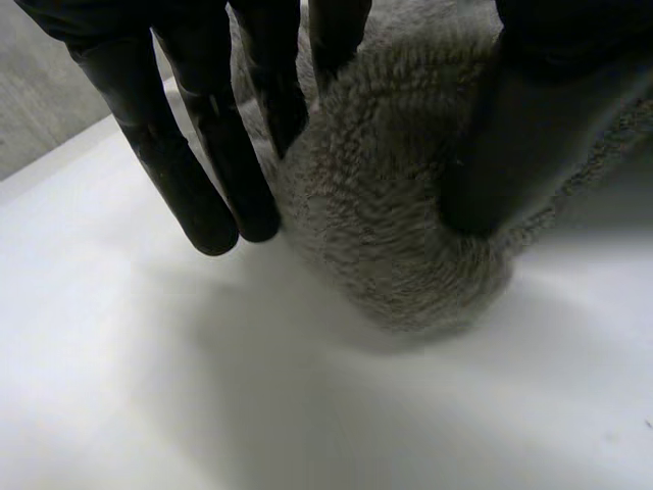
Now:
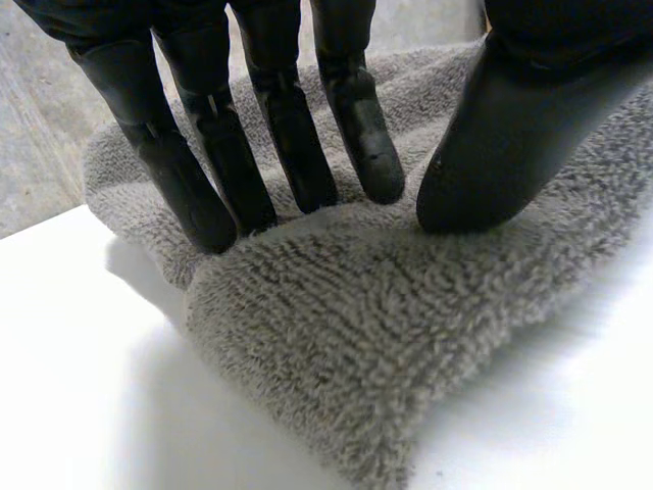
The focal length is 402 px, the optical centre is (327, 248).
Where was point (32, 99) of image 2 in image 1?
out of view
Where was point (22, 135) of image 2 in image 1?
out of view
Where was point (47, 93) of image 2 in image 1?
out of view
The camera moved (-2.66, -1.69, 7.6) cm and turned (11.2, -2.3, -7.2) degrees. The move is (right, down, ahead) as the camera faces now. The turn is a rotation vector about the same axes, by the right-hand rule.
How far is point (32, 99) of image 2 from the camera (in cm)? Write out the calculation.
Same point in image 1: out of view, so can't triangulate
Depth by eye ≈ 47.4 cm
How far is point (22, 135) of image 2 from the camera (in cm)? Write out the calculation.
Same point in image 1: out of view, so can't triangulate
Depth by eye ≈ 47.2 cm
